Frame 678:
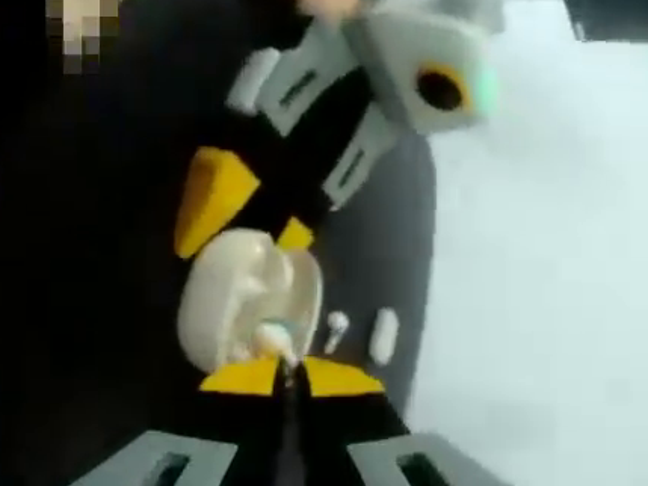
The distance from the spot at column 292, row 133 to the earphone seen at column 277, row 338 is 0.085 m.
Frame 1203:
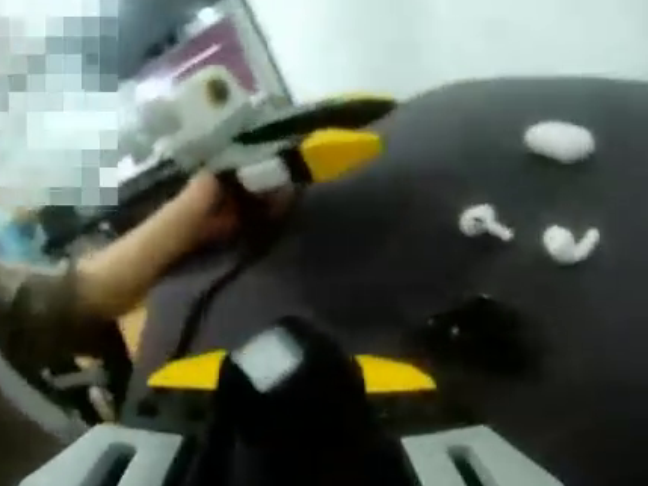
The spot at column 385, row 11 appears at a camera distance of 0.742 m.
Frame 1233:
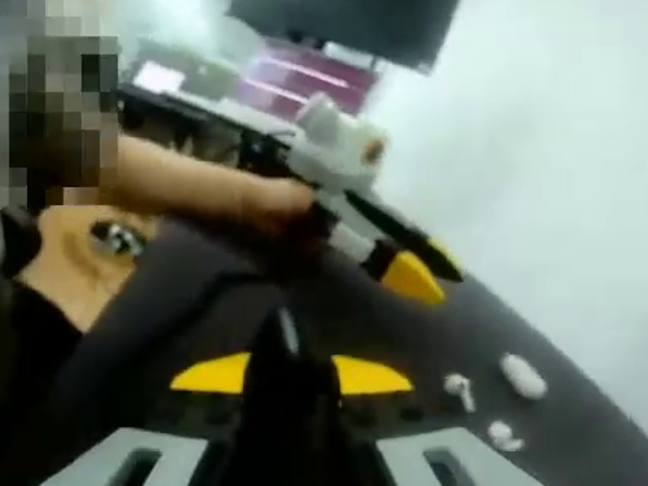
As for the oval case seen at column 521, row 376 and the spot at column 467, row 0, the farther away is the spot at column 467, row 0.
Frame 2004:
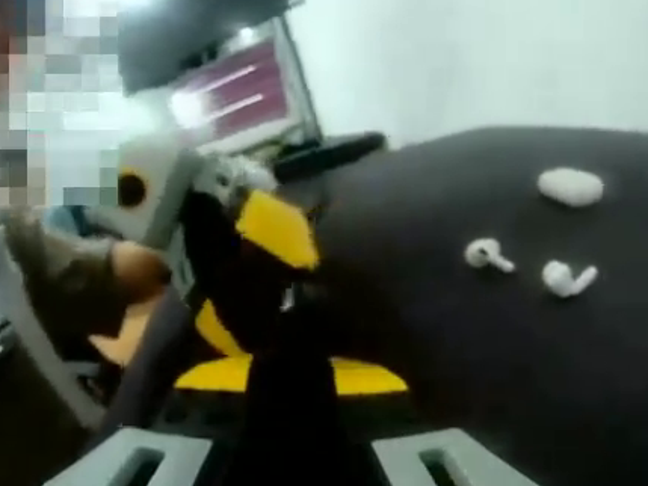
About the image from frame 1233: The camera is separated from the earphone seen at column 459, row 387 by 0.205 m.
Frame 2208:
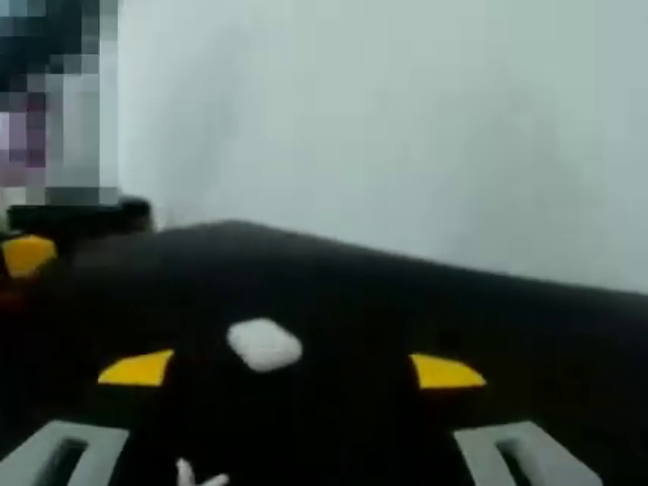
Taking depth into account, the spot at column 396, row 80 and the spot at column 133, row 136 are 1.263 m apart.
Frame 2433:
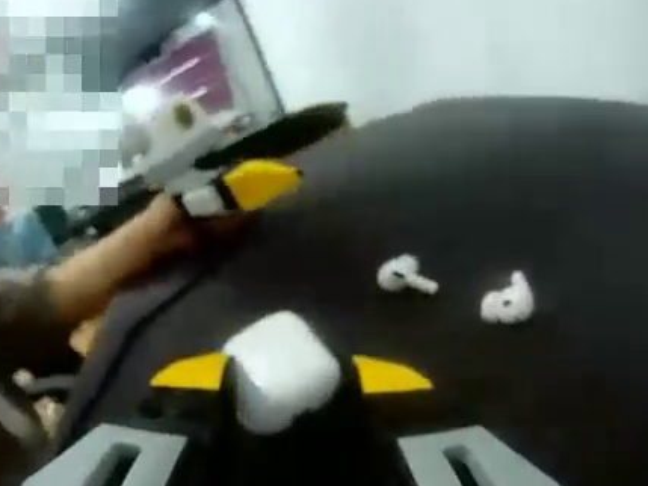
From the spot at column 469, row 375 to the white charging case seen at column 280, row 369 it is 0.068 m.
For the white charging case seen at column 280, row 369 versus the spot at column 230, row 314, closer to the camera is the white charging case seen at column 280, row 369.
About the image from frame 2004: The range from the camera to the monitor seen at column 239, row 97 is 0.720 m.
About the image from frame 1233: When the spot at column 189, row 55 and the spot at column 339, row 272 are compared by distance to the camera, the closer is the spot at column 339, row 272.
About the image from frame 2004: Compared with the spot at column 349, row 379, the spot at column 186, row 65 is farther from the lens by 0.638 m.
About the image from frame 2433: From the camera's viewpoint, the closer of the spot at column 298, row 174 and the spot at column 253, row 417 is the spot at column 253, row 417.
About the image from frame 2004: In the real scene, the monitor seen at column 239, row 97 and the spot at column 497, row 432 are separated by 0.813 m, point to point.
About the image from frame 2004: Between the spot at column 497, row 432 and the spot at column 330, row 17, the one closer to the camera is the spot at column 497, row 432.
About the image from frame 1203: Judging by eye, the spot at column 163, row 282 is 0.281 m from the camera.
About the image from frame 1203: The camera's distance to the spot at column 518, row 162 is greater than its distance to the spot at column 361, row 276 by 0.037 m.
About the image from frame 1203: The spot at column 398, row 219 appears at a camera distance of 0.223 m.
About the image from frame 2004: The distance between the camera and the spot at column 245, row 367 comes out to 0.098 m.
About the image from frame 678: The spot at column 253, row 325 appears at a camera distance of 0.123 m.
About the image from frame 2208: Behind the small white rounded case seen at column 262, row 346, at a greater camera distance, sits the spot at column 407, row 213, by 0.291 m.
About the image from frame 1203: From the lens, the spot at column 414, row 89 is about 0.890 m away.
